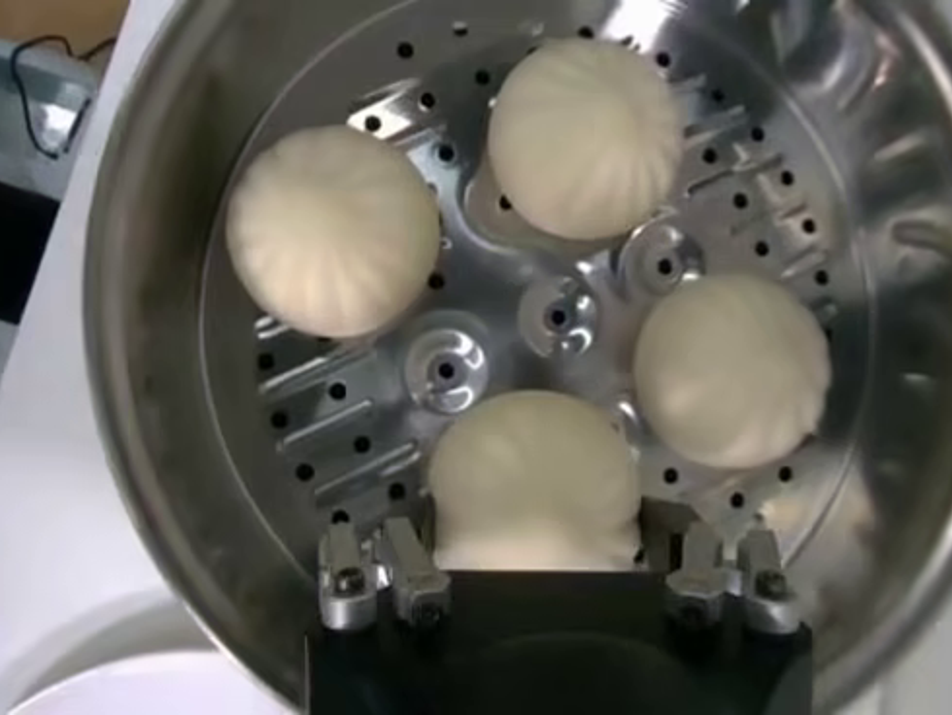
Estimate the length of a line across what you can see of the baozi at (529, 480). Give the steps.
Physical size ≈ 7.5 cm
Edge pixels: (428, 480), (638, 480)
Size in the image = 638 − 428 = 210 px
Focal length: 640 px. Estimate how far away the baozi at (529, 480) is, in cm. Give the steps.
Distance from the camera = focal length × physical size / size in the image = 640 × 7.5 / 210 = 22.9 cm
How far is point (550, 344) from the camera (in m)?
0.264
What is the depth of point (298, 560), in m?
0.247
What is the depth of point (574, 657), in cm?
13.3
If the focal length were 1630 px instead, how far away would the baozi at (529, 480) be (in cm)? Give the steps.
Distance from the camera = focal length × physical size / size in the image = 1630 × 7.5 / 210 = 58.2 cm
